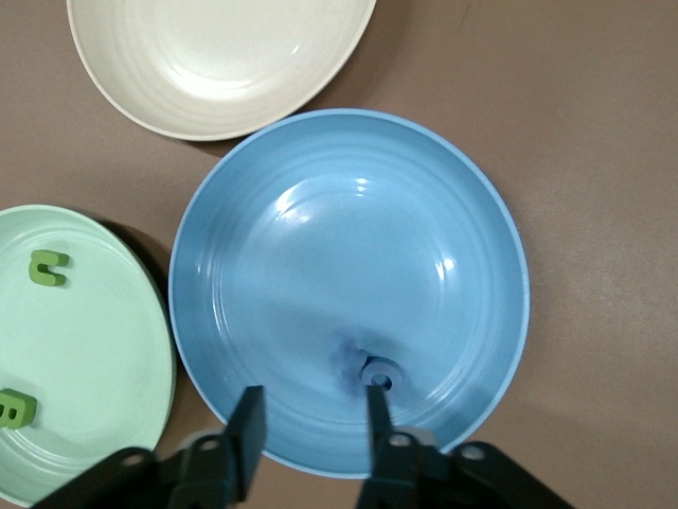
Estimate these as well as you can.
**Question:** What's the camera's distance to the small blue letter located at 379,373?
**Answer:** 228 millimeters.

**Question:** For this image, determine the depth of the blue plate located at 445,212.
**Answer:** 220 millimeters.

**Question:** The point at 217,480 or the point at 219,265, farther from camera?
**Answer:** The point at 219,265.

**Question:** How far does the point at 95,82 lie from the point of view of this shot?
**Answer:** 244 millimeters.

**Question:** Give me the range from the camera to the point at 63,251.
**Answer:** 278 millimeters.

**Question:** Please tell me the depth of the point at 478,283 as seen from the camera.
**Answer:** 216 millimeters.

**Question:** From where this photo was taken, how far away is the point at 255,462?
**Answer:** 141 millimeters.

**Question:** Tell me the distance between the small blue letter located at 379,373 and the blue plate located at 445,212.
**Answer:** 95 millimeters.

